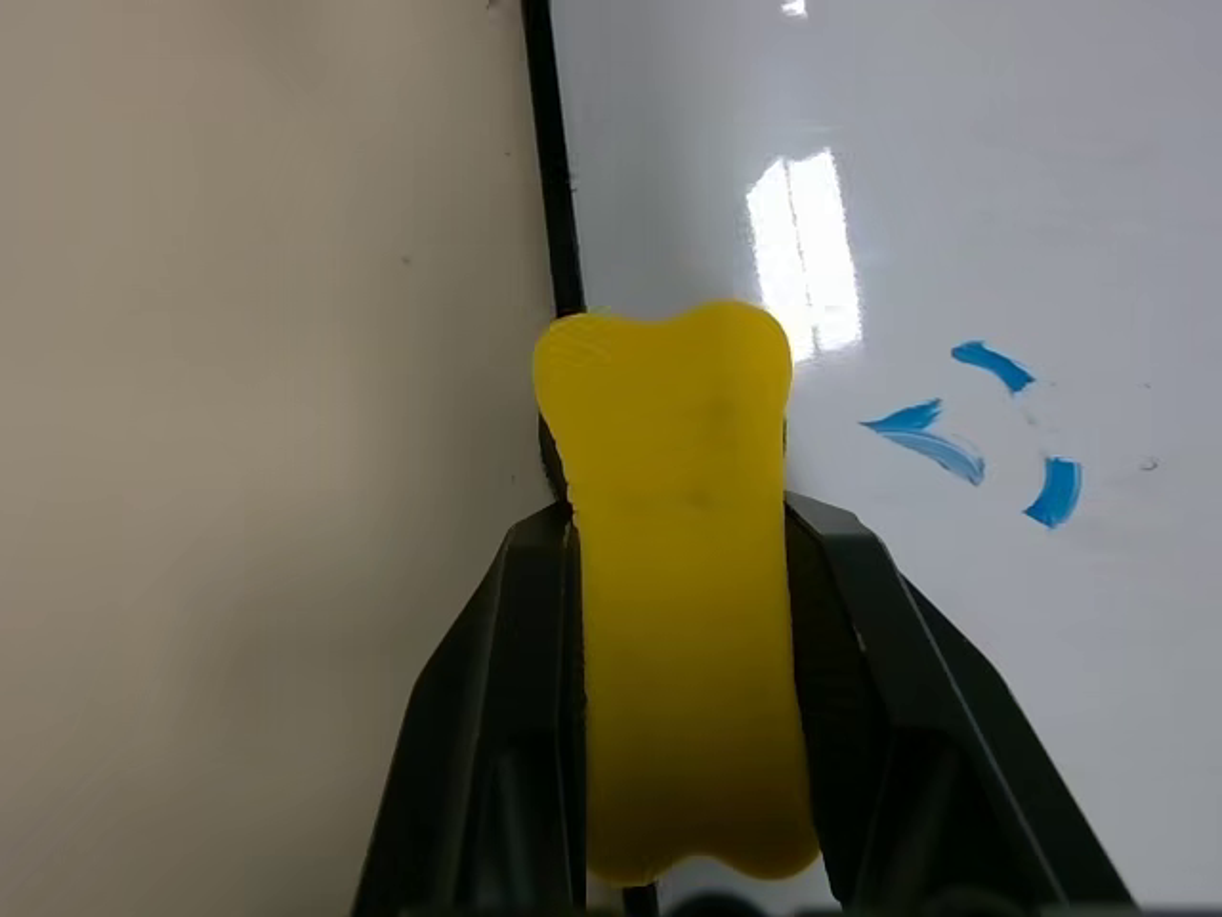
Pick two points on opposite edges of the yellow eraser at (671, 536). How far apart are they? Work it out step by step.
Actual size: about 5.7 cm
Opposite edges: (660, 322), (689, 856)
Apparent size = sqrt((689 - 660)^2 + (856 - 322)^2) = 535 px
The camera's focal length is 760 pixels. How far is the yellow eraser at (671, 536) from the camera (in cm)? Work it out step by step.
Distance from the camera = focal length * actual size / apparent size = 760 * 5.7 / 535 = 8.1 cm
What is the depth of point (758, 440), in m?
0.084
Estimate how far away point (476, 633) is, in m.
0.073
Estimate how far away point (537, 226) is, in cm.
11.7
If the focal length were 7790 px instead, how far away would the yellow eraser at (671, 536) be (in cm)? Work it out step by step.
Distance from the camera = focal length * actual size / apparent size = 7790 * 5.7 / 535 = 83.0 cm
